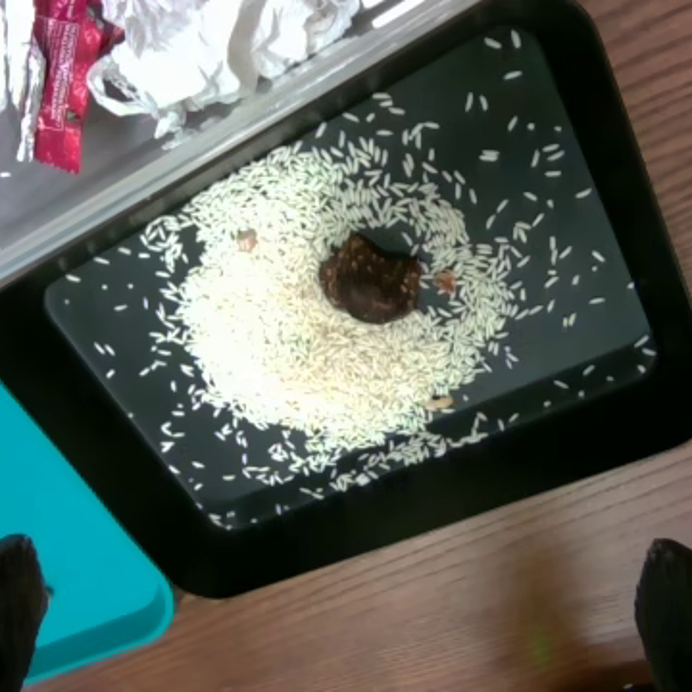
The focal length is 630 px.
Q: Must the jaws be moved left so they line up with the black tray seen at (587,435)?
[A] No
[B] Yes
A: A
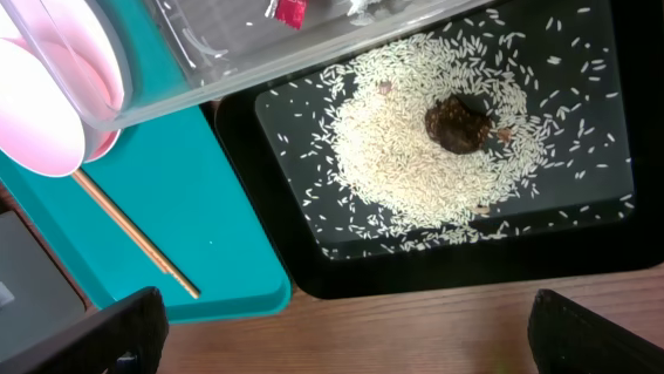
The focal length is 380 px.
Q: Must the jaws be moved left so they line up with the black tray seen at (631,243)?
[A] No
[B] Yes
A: A
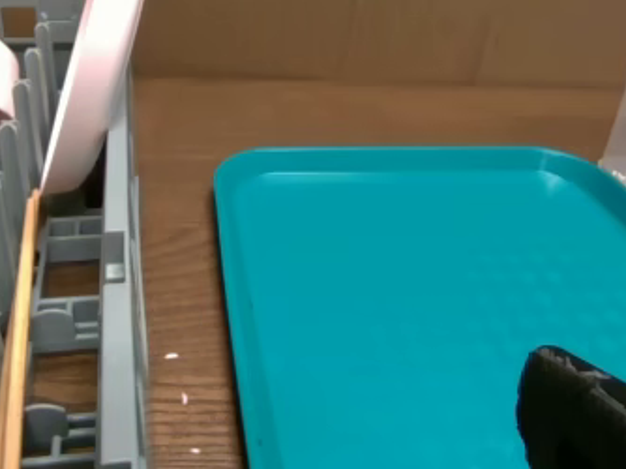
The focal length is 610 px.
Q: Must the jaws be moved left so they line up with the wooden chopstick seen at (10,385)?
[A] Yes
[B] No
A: A
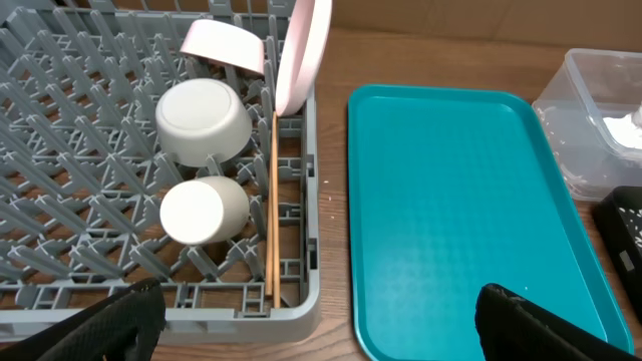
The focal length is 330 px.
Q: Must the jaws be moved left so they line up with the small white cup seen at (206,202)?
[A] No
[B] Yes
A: B
